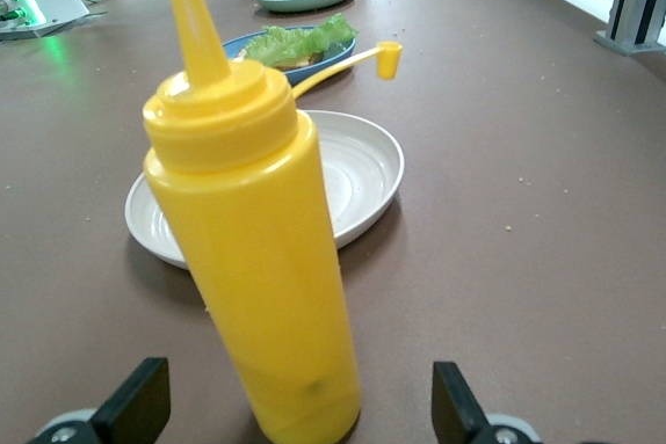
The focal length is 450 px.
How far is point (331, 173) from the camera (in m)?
0.349
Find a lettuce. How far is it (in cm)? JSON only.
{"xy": [281, 45], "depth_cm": 54.1}
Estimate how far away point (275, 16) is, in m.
0.822
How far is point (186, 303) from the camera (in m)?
0.264
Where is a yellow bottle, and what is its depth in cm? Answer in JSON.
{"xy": [232, 164], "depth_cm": 10.5}
